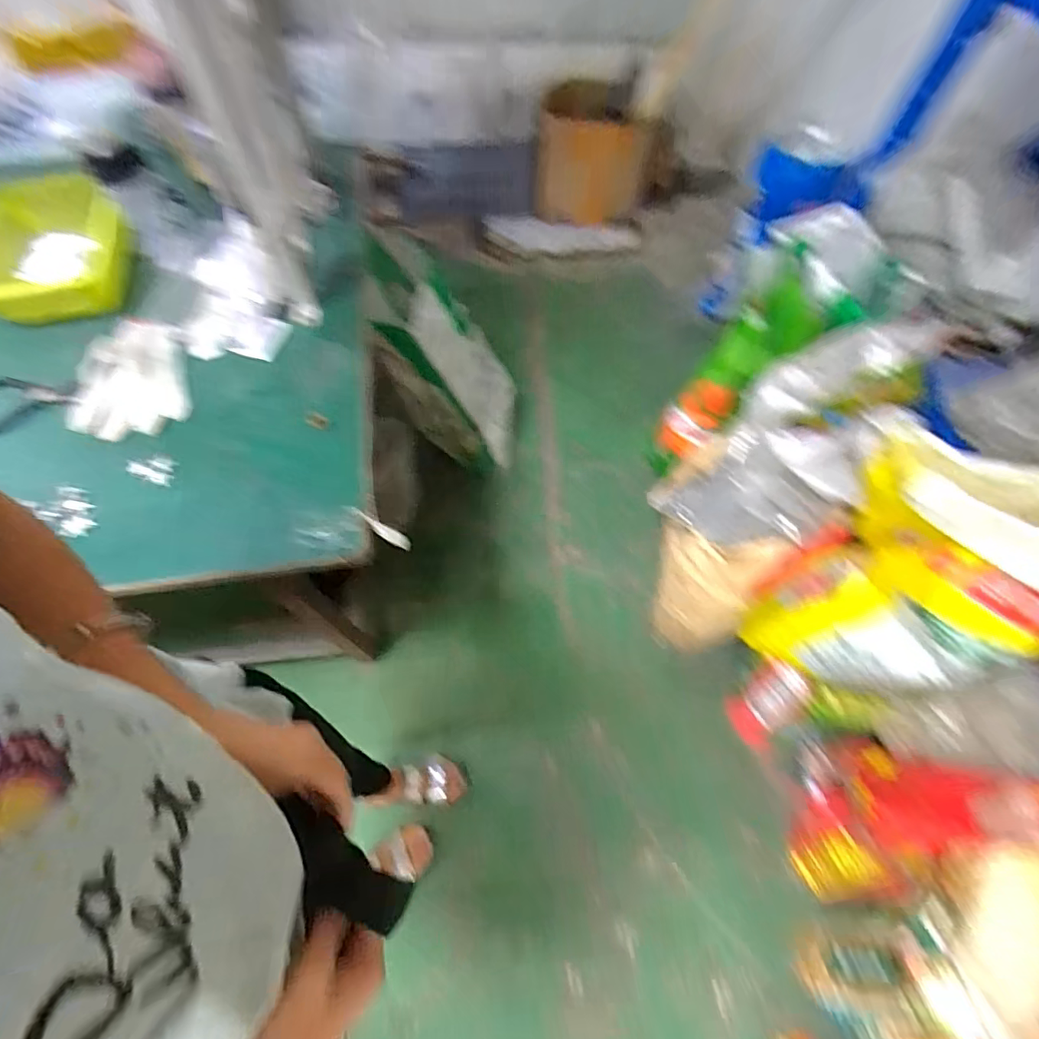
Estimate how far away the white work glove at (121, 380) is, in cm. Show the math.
Opposite edges: (68, 407), (192, 407)
Actual size ≈ 17.1 cm
Size in pixels = 192 - 68 = 124 px
Focal length ≈ 500 px
Distance from the camera = focal length * actual size / size in pixels = 500 * 17.1 / 124 = 69.0 cm
